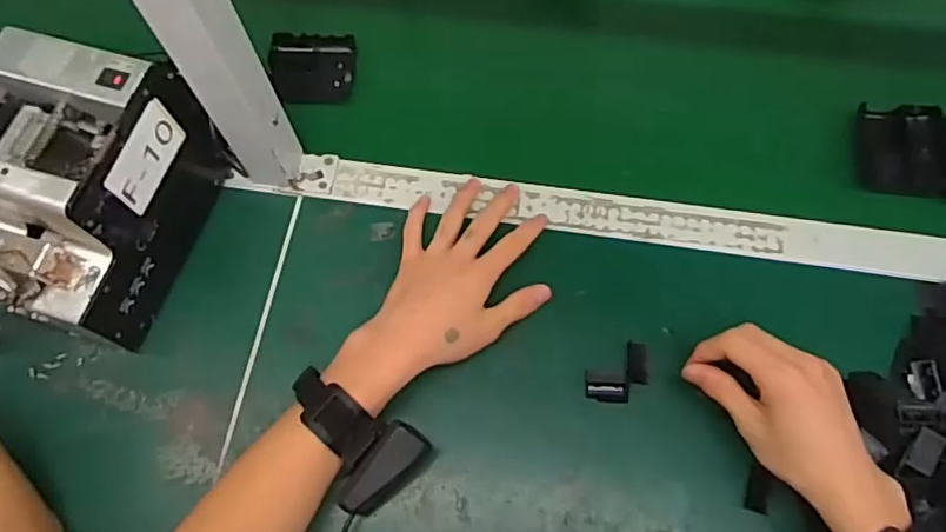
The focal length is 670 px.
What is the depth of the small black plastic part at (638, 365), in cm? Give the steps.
Edge pixels: (637, 342), (637, 384)
Real span ≈ 3.2 cm
Span in the image = 384 − 342 = 42 px
Depth = focal length × real span / span in the image = 670 × 3.2 / 42 = 51.0 cm
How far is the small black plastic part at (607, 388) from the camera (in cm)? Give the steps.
Edge pixels: (584, 384), (629, 389)
Real span ≈ 3.5 cm
Span in the image = √((629 − 584)² + (389 − 384)²) = 45 px
Depth = focal length × real span / span in the image = 670 × 3.5 / 45 = 52.1 cm
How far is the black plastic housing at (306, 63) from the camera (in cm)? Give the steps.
Edge pixels: (267, 63), (356, 63)
Real span ≈ 8.5 cm
Span in the image = 356 − 267 = 89 px
Depth = focal length × real span / span in the image = 670 × 8.5 / 89 = 64.0 cm
